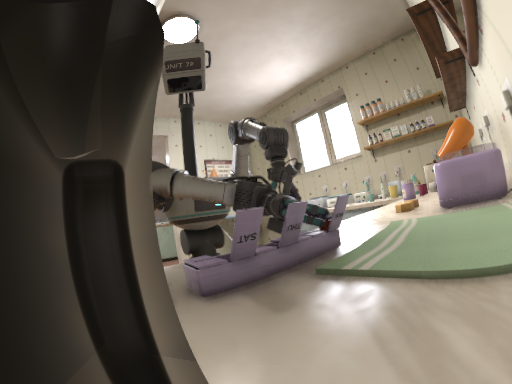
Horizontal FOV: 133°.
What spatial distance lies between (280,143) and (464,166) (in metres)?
0.43

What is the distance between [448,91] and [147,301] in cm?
130.2

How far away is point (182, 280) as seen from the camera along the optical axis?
221 mm

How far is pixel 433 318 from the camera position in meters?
0.07

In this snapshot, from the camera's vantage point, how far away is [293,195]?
56.9 cm

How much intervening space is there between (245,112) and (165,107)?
1.14 meters

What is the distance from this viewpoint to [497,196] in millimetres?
235

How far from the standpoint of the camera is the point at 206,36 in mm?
1447

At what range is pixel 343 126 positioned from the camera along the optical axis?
3.98 m

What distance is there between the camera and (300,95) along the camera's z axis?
8.494 feet

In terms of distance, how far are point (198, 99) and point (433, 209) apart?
2.60m

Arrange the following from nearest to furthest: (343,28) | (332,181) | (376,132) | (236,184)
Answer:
1. (236,184)
2. (343,28)
3. (376,132)
4. (332,181)

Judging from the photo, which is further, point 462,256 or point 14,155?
point 462,256

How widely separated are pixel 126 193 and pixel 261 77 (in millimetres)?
2495

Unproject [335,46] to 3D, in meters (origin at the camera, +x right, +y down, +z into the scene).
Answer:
(0.771, -1.412, 1.719)

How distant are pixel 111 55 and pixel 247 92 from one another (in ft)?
9.00

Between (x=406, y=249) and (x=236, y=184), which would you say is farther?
(x=236, y=184)

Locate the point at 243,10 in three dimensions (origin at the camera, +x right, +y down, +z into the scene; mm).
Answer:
(-91, -1328, 1229)

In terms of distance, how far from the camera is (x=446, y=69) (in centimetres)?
54.3

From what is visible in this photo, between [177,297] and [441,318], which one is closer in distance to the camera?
[441,318]

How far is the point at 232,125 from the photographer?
0.71 m

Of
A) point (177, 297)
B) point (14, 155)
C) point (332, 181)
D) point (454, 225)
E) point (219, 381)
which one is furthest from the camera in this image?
point (332, 181)

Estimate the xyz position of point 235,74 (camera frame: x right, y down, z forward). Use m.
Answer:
(-0.214, -1.227, 2.073)
